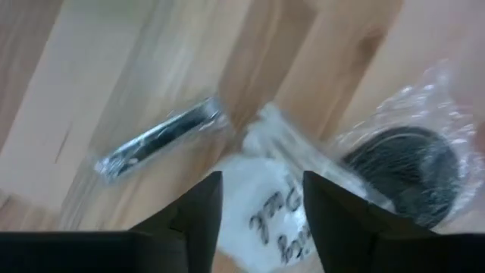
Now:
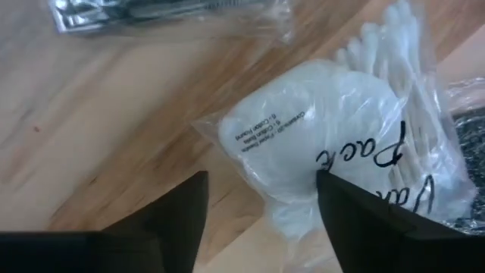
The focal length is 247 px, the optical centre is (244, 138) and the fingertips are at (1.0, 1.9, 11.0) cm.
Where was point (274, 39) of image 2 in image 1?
[226, 139]
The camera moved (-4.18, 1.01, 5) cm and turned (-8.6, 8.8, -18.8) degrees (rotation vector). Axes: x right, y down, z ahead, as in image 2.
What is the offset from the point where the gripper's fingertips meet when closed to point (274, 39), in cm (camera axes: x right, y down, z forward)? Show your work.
Match in image 1: (226, 139)
Lens distortion: small
With the camera's turn undone = (226, 139) rotated by (8.6, -8.8, 18.8) degrees = (194, 89)
Parallax in x = 194 - 274 = -80 px
Pixels from centre = 194 - 244 = -50 px
Depth = (focal length × move right - pixels from centre × move ahead) / parallax = (247 × (-4.18) - (-50) × 5) / (-80) = (-1032.46 - (-250)) / (-80) = -782.46 / (-80) = 9.8 cm
Right of the camera = (x - centre x) × depth / focal length = (274 - 244) × 9.8 / 247 = 1.2 cm
Down from the camera = (y - centre y) × depth / focal length = (39 - 138) × 9.8 / 247 = -3.9 cm
Offset = (right, down, depth) - fingertips = (1.2, -3.9, 9.8) - (1.0, 1.9, 11.0) = (0.2, -5.8, -1.2) cm
Is that point where the fingertips would close? no
